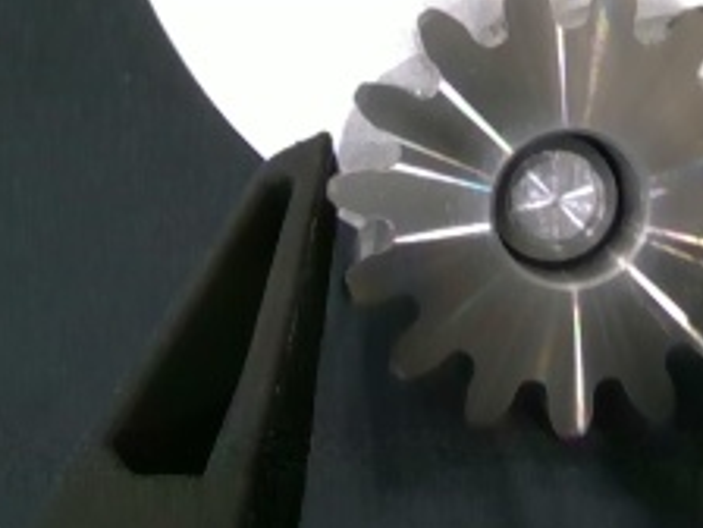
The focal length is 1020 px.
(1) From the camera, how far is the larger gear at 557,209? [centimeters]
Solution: About 10.8 centimeters.
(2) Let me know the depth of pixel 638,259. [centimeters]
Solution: The depth is 10.5 centimeters.
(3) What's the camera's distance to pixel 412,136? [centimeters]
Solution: Its depth is about 10.8 centimeters.
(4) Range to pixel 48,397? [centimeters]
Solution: Pixel 48,397 sits about 15.8 centimeters away.
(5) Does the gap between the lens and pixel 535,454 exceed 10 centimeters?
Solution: Yes
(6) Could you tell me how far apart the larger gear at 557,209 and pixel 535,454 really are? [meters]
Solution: My estimate is 0.060 meters.
